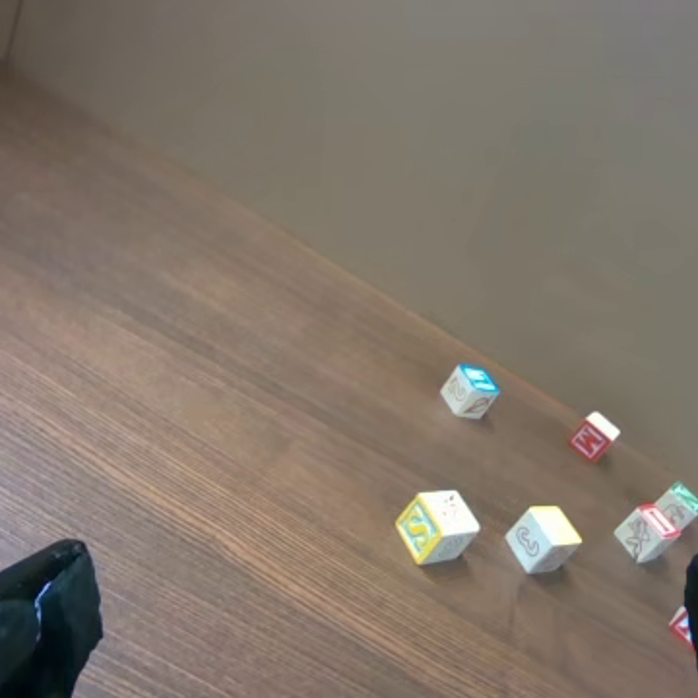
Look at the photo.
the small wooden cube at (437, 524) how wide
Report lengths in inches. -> I'd estimate 1.5 inches.
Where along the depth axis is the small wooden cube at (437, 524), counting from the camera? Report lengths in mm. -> Looks like 339 millimetres.
